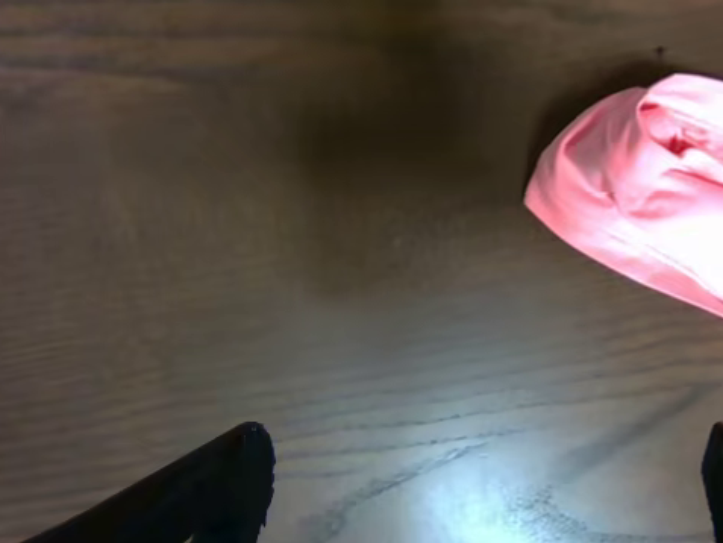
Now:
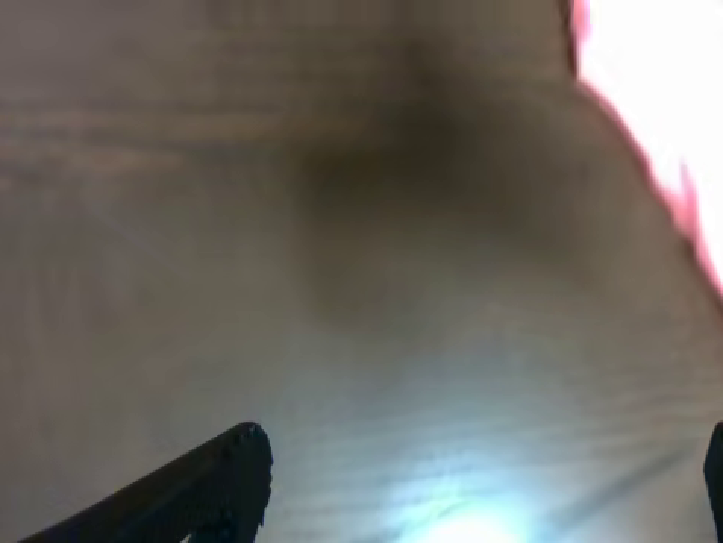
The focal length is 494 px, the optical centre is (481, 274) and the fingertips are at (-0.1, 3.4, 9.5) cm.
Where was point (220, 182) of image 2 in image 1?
[220, 117]
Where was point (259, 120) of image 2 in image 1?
[258, 46]
